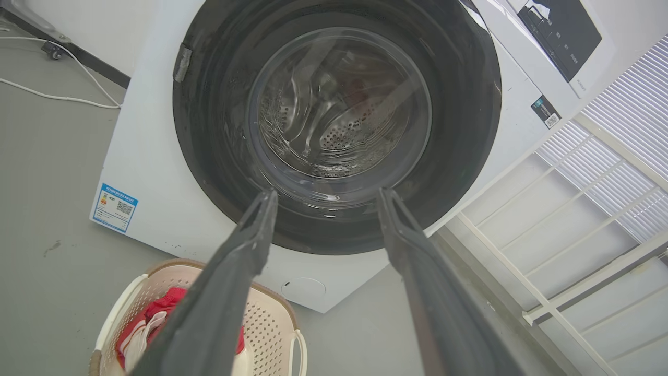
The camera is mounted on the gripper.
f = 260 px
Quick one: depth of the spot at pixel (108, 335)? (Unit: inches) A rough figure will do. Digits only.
13
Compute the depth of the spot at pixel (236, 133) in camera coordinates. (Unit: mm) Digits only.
427
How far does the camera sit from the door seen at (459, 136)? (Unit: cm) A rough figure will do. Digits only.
41
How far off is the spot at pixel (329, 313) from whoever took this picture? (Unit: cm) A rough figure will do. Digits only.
78
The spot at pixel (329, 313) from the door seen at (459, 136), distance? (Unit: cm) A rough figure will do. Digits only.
64
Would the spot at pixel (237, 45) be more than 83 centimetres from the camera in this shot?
No.
